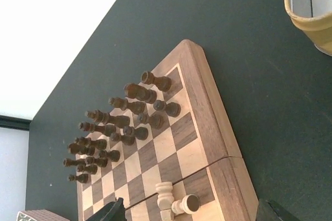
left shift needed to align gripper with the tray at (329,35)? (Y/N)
N.
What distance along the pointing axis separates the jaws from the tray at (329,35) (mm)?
99 mm.
